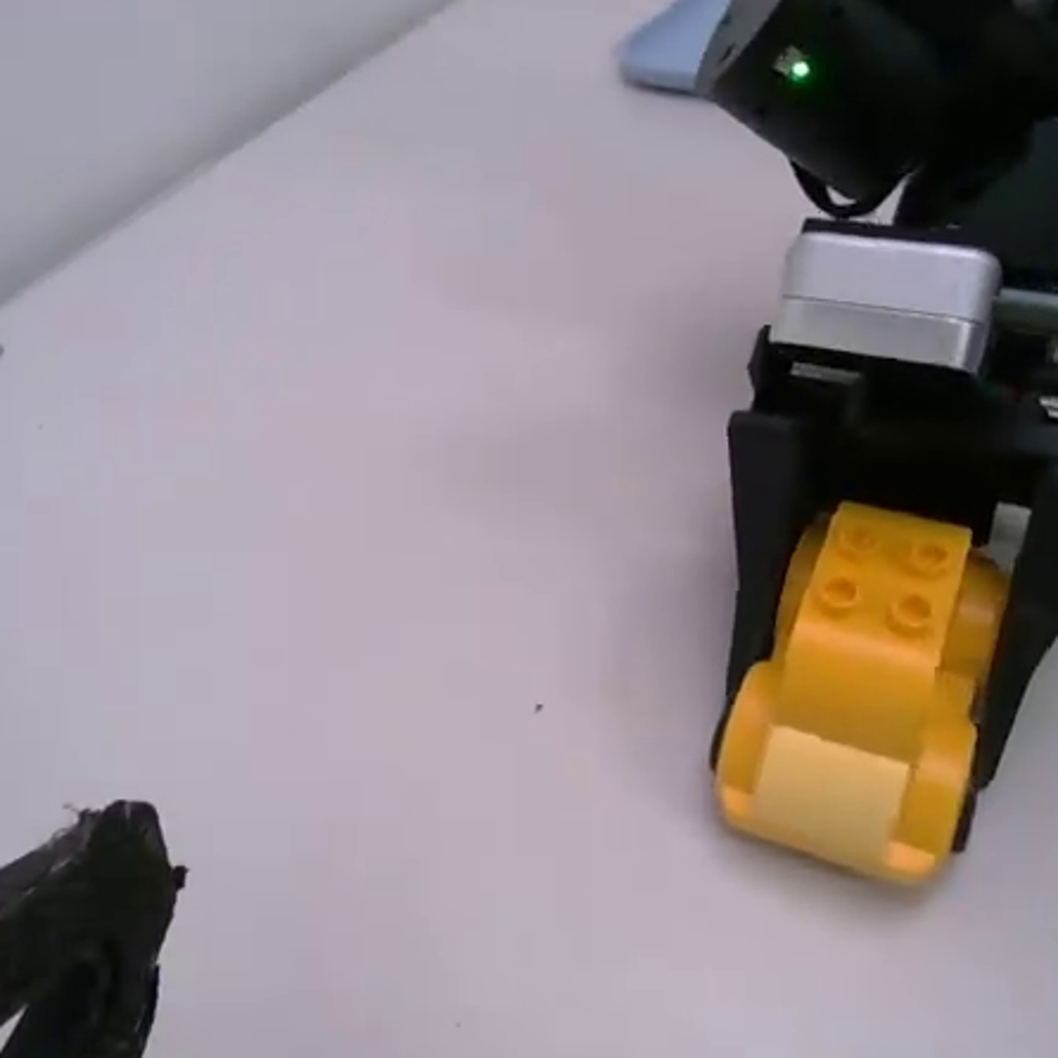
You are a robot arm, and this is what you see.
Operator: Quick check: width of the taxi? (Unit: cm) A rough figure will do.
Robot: It's about 5 centimetres across.
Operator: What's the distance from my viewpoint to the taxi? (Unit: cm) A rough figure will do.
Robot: Close to 20 centimetres.
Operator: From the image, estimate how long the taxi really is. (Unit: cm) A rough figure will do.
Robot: Looks like 8 centimetres.
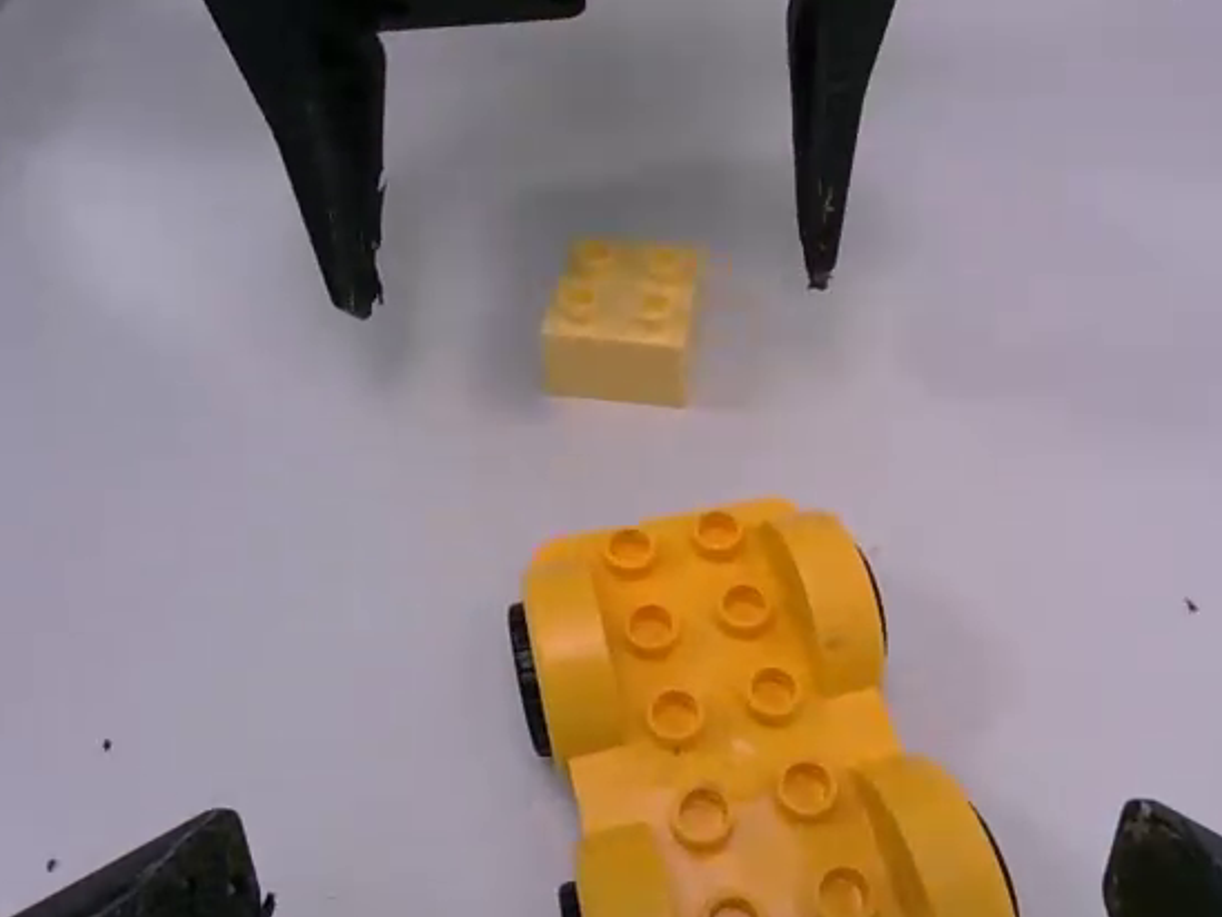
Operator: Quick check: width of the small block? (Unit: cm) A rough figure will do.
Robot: It's about 3 centimetres across.
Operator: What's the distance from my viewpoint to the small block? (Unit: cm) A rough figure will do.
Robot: Close to 19 centimetres.
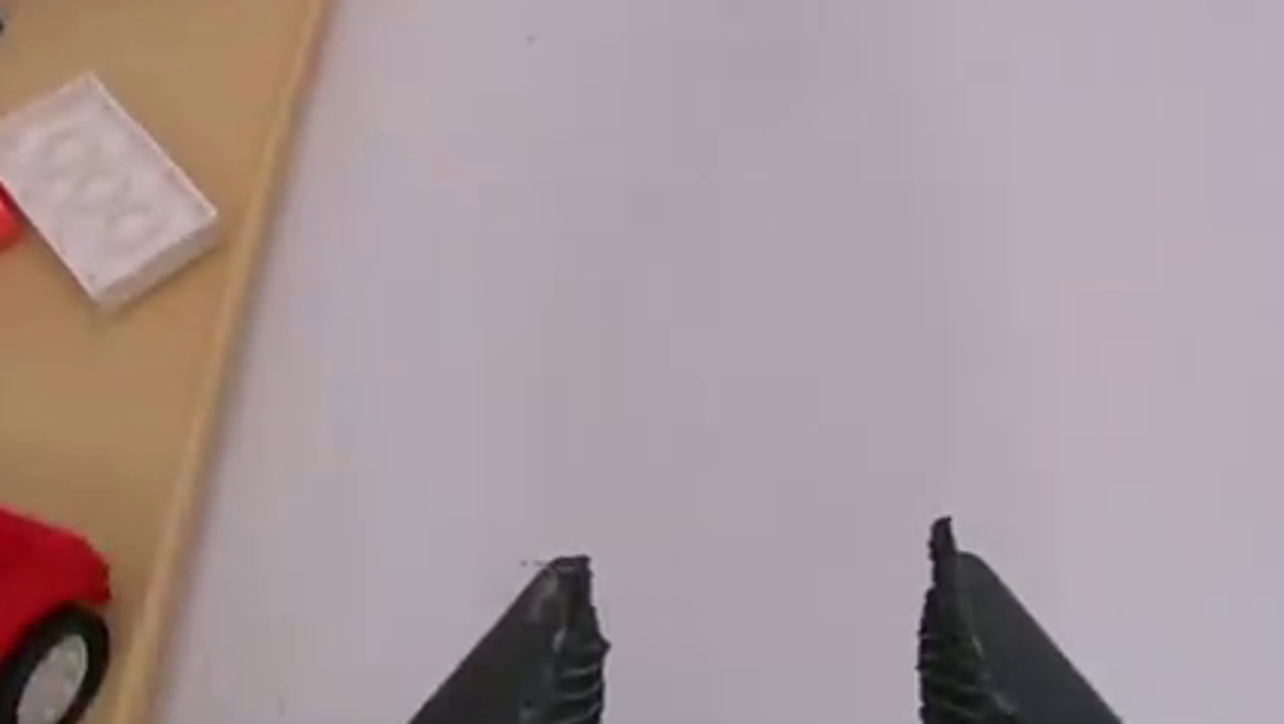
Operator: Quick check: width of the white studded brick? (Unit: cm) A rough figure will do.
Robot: It's about 3 centimetres across.
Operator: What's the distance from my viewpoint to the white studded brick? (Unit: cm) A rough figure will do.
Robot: Close to 28 centimetres.
